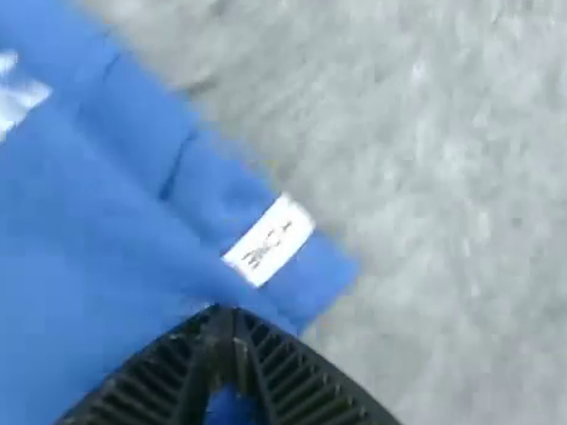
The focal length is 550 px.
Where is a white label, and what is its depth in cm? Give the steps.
Position in the image: (268, 241)
Edge pixels: (240, 274), (303, 208)
Size in the image = √((303 − 240)² + (274 − 208)²) = 91 px
Actual size ≈ 2.1 cm
Depth = focal length × actual size / size in the image = 550 × 2.1 / 91 = 12.7 cm
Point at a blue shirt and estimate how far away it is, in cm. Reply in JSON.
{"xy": [35, 269], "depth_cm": 12.0}
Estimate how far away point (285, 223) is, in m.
0.123
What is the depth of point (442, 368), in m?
0.137
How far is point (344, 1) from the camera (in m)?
0.115
